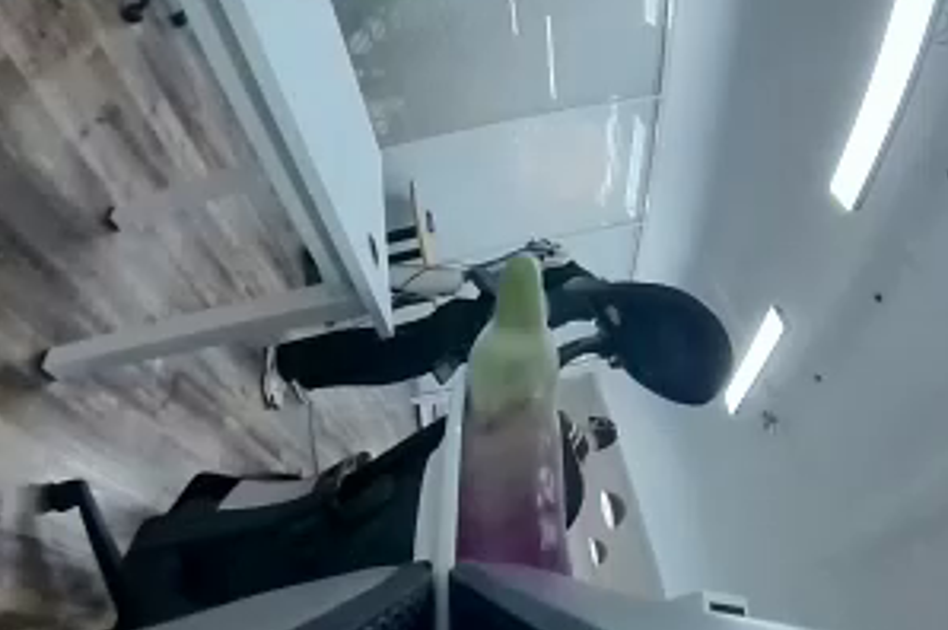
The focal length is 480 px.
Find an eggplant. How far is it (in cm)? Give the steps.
Location: (510, 427)
Edge pixels: (462, 415), (558, 415)
Apparent size = 558 − 462 = 96 px
Real size ≈ 2.7 cm
Depth = focal length × real size / apparent size = 480 × 2.7 / 96 = 13.5 cm
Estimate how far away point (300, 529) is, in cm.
68.0
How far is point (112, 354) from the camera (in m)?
0.86
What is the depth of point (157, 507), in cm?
116.3
